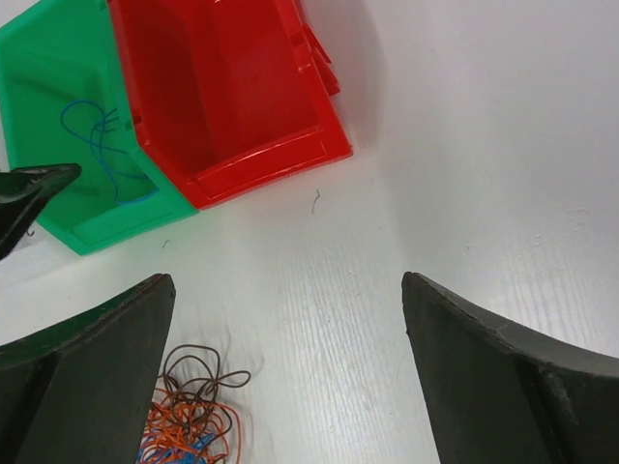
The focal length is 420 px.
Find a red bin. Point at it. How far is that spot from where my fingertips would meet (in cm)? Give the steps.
Where the fingertips would meet: at (284, 280), depth ≈ 15.0 cm
Red bin: at (232, 84), depth ≈ 32.8 cm
Ahead = object depth - fingertip depth = 32.8 - 15.0 = 17.8 cm
Right of the fingertips ≈ -4.3 cm
Down from the fingertips ≈ -13.4 cm
Straight-line distance = sqrt(ahead^2 + right^2 + down^2) = sqrt(17.8^2 + (-4.3)^2 + (-13.4)^2) = 22.7 cm
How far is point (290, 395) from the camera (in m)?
0.304
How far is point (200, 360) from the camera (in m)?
0.321
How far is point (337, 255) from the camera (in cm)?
29.3
